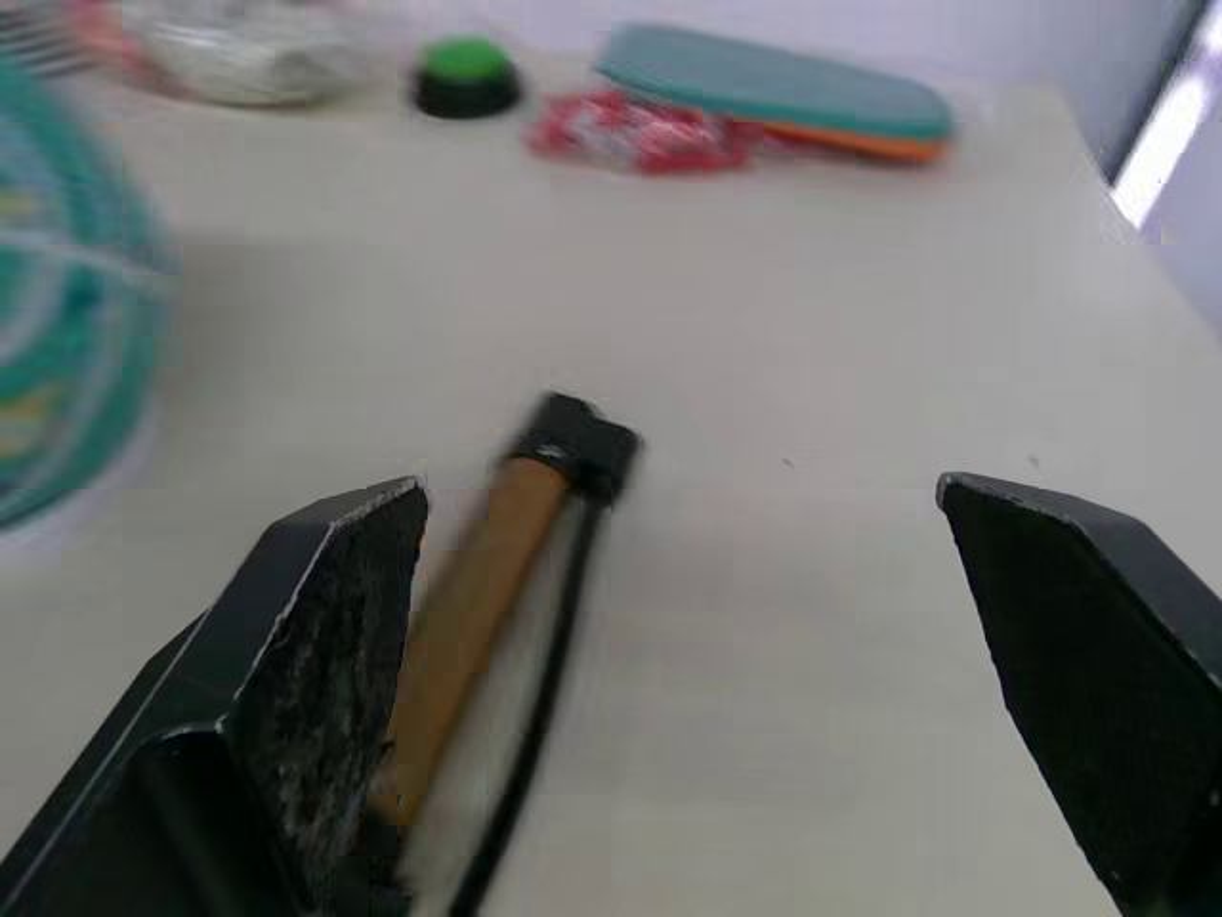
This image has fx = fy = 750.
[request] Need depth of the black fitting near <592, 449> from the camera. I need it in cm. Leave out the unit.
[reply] 29.4
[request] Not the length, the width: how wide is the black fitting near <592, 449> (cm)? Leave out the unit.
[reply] 4.5
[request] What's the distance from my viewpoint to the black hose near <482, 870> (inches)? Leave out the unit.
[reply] 7.6
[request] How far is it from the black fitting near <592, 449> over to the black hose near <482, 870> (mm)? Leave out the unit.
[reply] 152
